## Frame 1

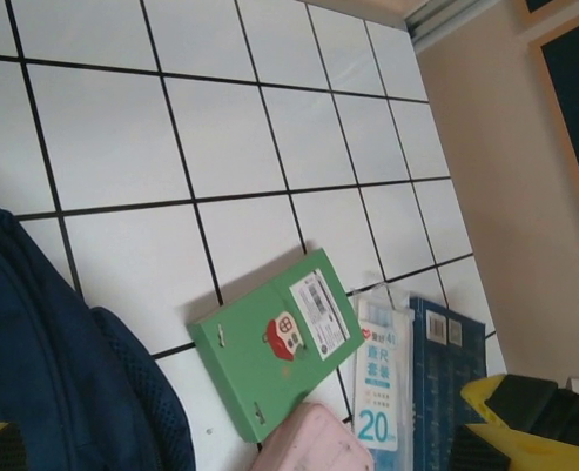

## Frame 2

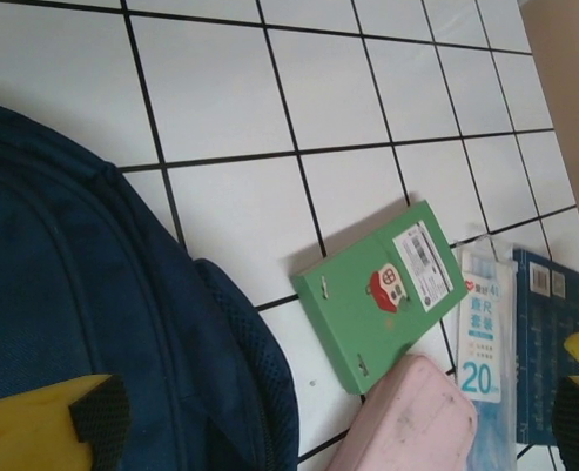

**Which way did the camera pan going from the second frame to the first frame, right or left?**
right

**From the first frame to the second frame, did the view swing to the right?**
no

